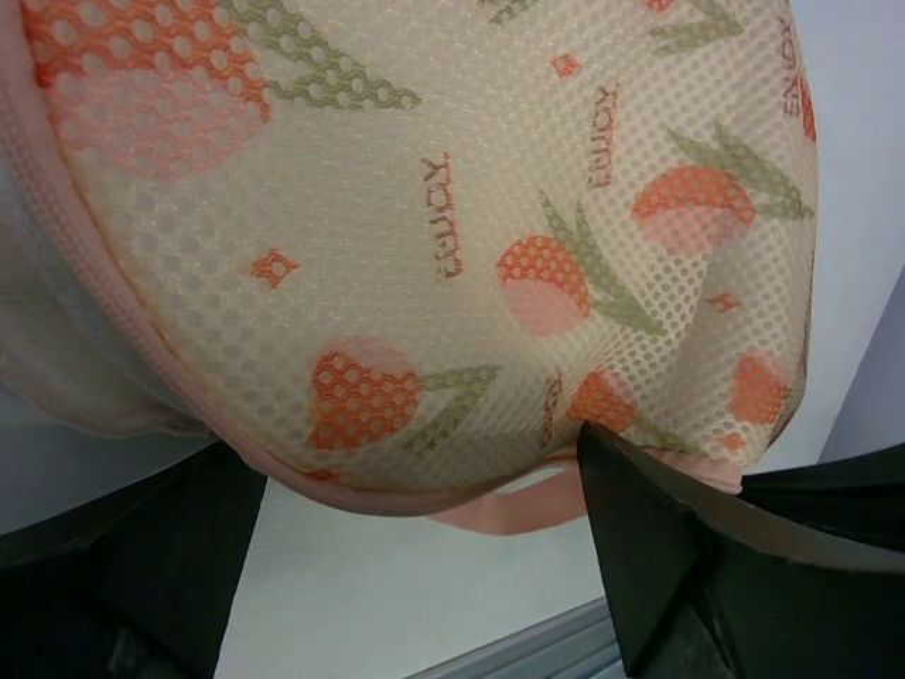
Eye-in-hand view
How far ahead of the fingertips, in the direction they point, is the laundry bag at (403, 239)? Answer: 1.0 centimeters more.
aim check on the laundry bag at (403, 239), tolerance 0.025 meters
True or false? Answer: False.
